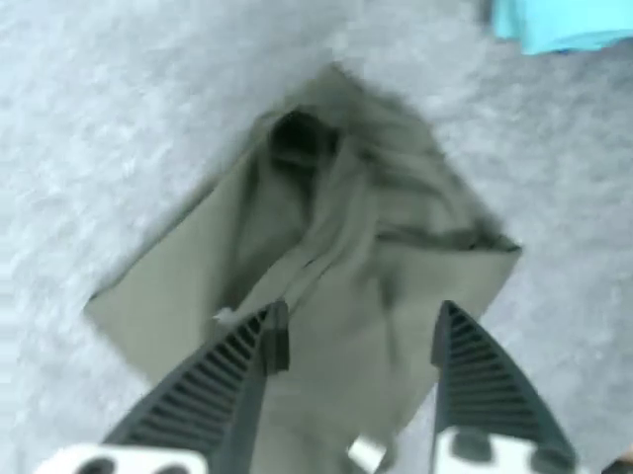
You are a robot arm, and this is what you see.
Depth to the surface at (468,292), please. 22.2 cm
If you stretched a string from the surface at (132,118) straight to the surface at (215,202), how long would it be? 5.9 cm
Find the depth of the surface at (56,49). 22.5 cm
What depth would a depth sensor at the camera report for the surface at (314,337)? 22.6 cm
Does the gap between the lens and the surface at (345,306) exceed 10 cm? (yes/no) yes
